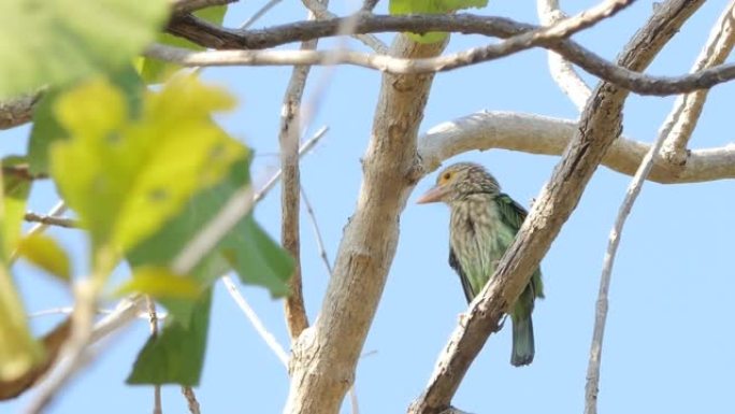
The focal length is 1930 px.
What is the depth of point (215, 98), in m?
1.095
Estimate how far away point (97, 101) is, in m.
1.089
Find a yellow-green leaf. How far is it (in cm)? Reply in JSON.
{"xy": [139, 155], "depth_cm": 109.4}
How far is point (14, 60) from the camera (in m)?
1.117
